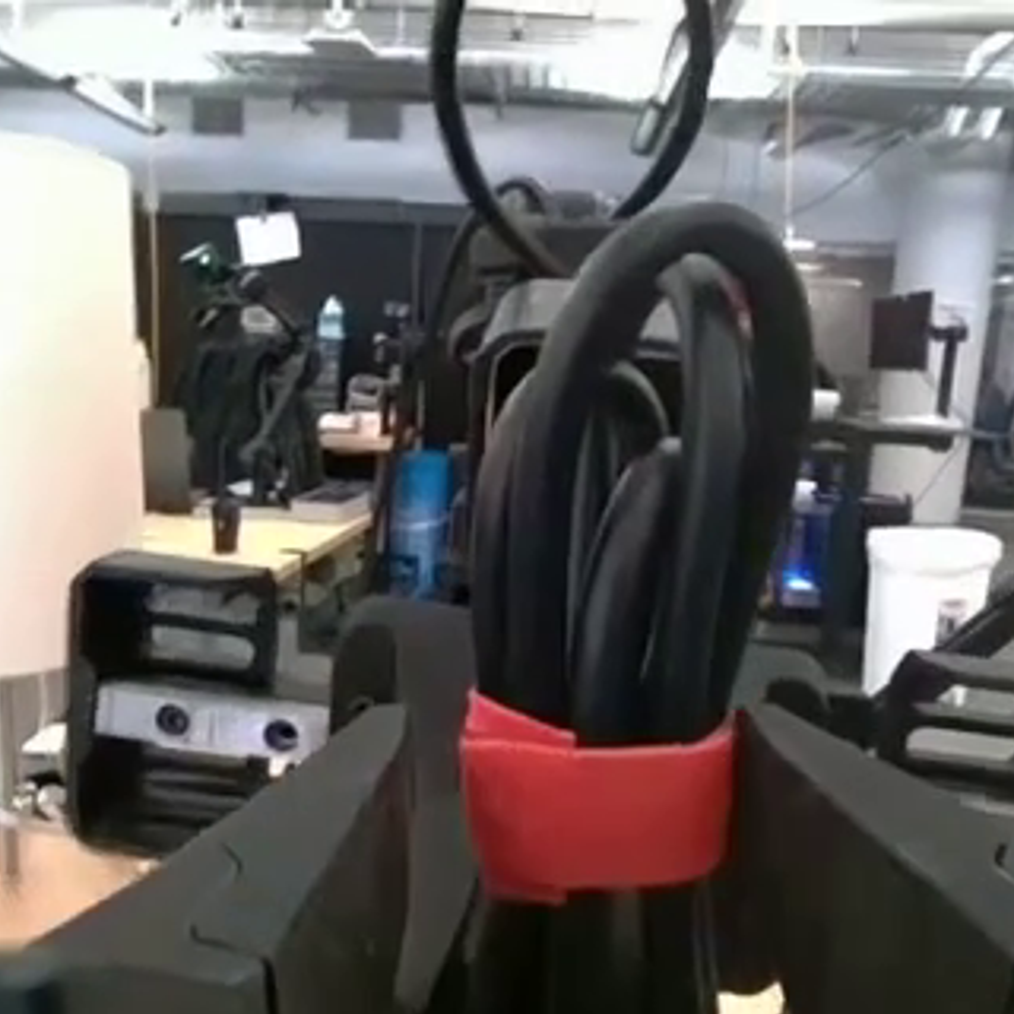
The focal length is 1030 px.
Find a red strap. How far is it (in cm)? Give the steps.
Pixel: (597, 803)
Edge pixels: (464, 793), (729, 822)
Size in pixels = √((729 - 464)² + (822 - 793)²) = 267 px
True size ≈ 2.6 cm
Distance from the camera = focal length × true size / size in pixels = 1030 × 2.6 / 267 = 10.0 cm
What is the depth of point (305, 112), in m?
4.924
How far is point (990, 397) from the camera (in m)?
4.821
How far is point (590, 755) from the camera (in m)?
0.095
